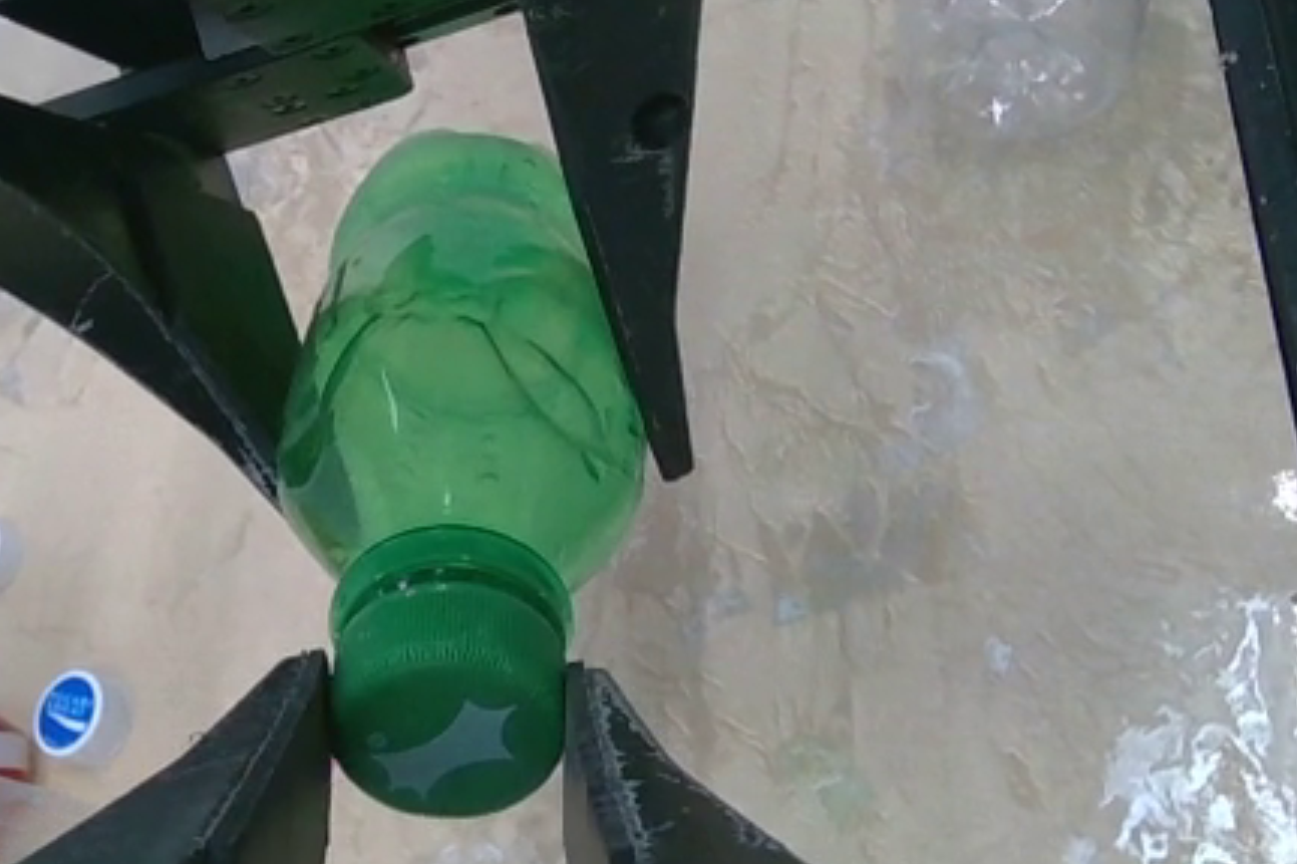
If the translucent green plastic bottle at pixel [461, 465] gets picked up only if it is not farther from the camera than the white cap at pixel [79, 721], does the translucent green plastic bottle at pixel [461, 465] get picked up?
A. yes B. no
A
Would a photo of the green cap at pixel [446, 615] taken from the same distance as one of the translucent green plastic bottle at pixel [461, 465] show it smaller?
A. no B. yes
B
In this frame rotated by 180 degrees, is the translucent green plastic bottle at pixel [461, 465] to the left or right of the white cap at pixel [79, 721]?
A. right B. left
B
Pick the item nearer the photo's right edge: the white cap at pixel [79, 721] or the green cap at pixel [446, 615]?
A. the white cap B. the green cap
B
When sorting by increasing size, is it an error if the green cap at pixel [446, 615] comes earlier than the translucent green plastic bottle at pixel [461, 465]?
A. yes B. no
B
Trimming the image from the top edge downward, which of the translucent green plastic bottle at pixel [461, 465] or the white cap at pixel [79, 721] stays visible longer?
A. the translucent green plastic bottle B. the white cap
B
